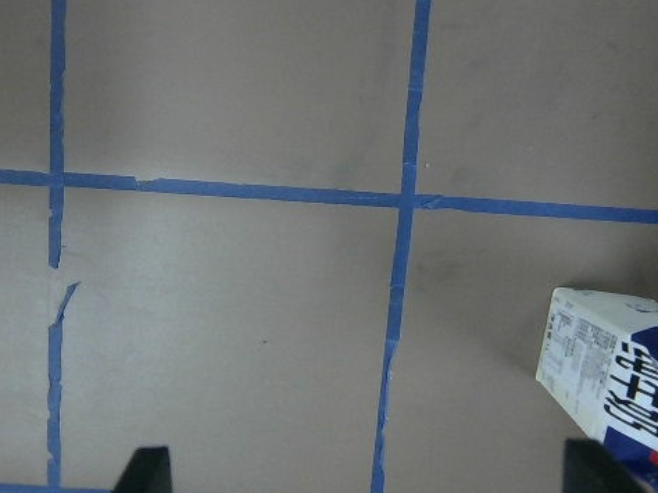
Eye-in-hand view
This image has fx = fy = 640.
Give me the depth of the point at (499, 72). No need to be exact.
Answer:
0.43 m.
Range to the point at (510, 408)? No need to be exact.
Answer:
0.48 m.
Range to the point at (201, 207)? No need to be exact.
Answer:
0.45 m.
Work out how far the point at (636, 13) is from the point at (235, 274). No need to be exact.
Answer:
0.33 m.
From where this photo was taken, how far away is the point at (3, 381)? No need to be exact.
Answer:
0.47 m.
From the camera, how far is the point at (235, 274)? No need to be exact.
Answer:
0.46 m.
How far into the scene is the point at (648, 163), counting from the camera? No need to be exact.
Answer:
0.45 m.
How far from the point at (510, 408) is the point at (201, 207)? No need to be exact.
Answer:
0.27 m.
